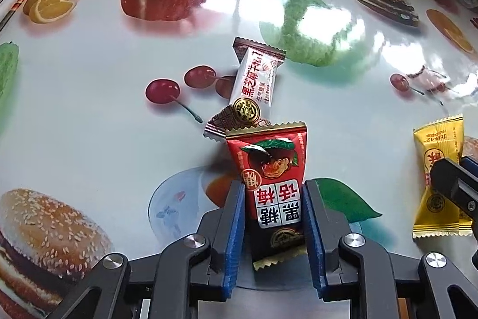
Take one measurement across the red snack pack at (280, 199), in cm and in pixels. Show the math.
Actual size ≈ 6.2 cm
Endpoints: (264, 125), (292, 256)
Size in pixels = √((292 - 264)² + (256 - 125)²) = 134 px
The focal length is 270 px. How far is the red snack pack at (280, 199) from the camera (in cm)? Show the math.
Depth = focal length × actual size / size in pixels = 270 × 6.2 / 134 = 12.5 cm
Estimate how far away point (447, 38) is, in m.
0.27
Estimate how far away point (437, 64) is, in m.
0.23
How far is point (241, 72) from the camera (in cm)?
14.9
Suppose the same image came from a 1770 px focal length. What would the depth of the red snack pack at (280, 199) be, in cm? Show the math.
Depth = focal length × actual size / size in pixels = 1770 × 6.2 / 134 = 81.9 cm
